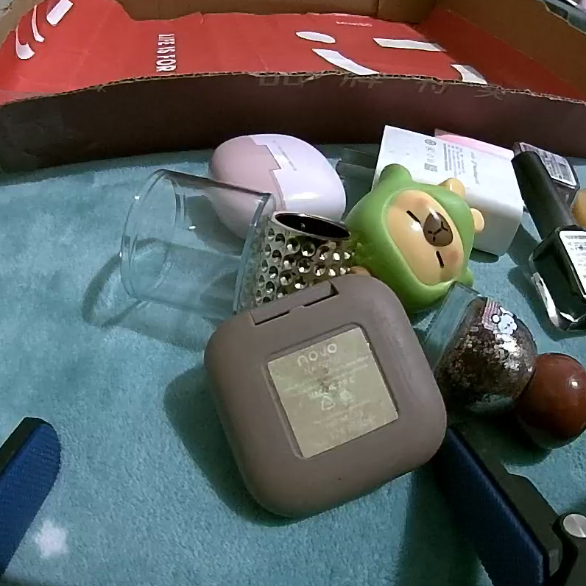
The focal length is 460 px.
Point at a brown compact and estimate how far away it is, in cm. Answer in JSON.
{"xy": [327, 397], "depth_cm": 9.3}
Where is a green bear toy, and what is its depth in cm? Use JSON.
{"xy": [414, 230], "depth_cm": 11.9}
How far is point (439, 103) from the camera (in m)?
0.18
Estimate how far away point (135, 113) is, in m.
0.17
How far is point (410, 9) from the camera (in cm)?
36.5
